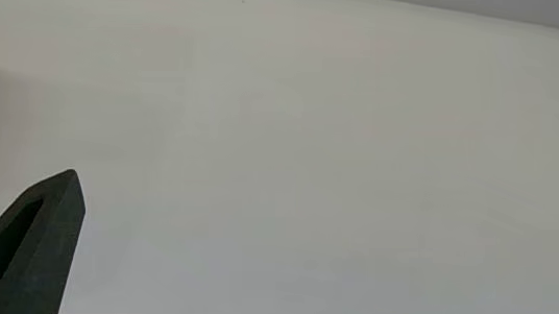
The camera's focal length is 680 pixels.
Pixel (415, 214) appears at a camera distance of 16.7 inches.
Pixel (188, 96) appears at a camera distance of 19.5 inches.
Pixel (448, 311) appears at a camera distance of 14.3 inches.
Pixel (412, 152) appears at a camera distance of 18.8 inches.
Pixel (377, 40) appears at a camera distance of 23.8 inches.
Pixel (430, 64) appears at a camera distance of 23.1 inches.
The 3D distance between pixel (188, 96) and pixel (412, 152) comes to 6.5 inches.
Seen from the camera, pixel (503, 213) lies at a depth of 17.2 inches.
